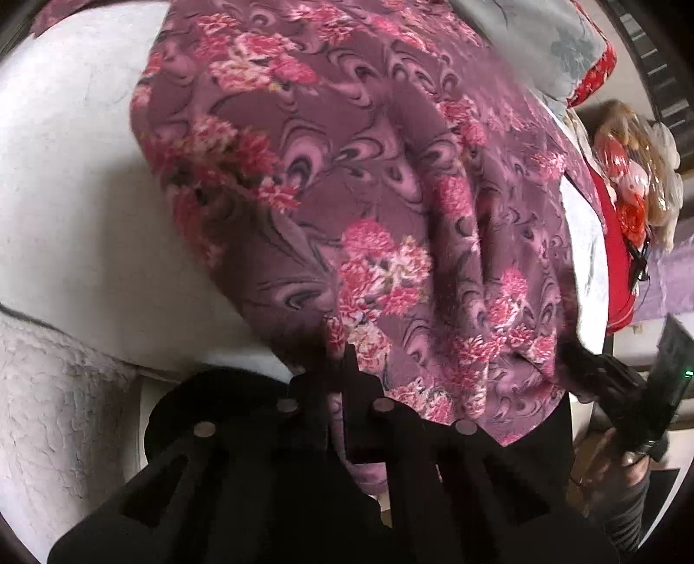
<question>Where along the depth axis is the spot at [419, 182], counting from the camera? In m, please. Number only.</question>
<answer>0.120</answer>
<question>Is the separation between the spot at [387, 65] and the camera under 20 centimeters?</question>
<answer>Yes</answer>
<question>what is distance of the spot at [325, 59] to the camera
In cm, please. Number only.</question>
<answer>9.9</answer>
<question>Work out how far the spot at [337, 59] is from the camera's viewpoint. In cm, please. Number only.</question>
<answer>10.1</answer>
